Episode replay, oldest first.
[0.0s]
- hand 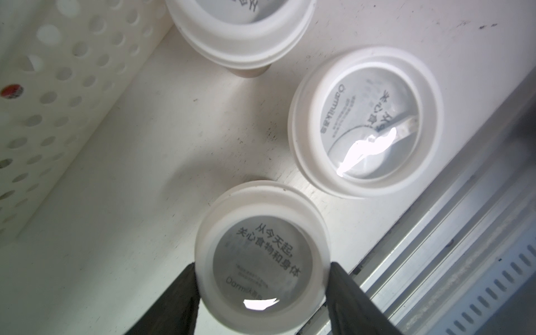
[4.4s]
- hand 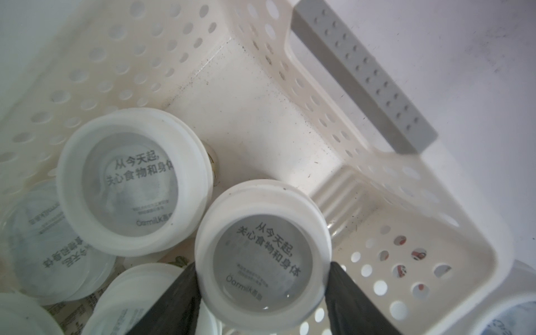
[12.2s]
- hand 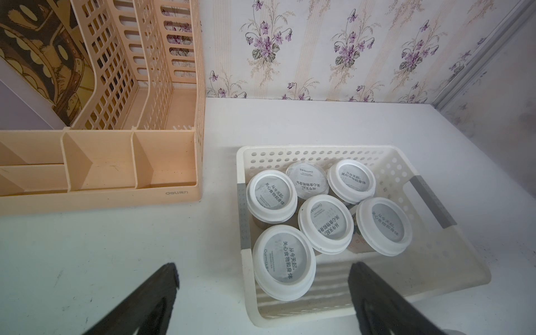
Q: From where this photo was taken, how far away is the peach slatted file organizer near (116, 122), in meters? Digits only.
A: 0.365
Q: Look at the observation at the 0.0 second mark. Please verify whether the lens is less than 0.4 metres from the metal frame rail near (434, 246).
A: Yes.
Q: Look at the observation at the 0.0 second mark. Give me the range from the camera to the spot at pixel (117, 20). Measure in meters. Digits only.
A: 0.102
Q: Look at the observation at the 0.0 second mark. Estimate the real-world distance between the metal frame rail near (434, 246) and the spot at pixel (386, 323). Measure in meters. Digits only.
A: 0.178
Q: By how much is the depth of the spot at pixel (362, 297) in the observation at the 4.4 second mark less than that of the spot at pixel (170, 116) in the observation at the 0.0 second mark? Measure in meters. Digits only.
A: 0.086
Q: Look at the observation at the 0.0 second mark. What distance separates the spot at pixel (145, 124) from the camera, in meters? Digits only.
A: 0.155
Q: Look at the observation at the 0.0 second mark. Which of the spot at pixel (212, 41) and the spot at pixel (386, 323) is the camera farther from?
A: spot at pixel (212, 41)
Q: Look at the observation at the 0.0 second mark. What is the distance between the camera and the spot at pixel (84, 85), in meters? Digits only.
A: 0.113
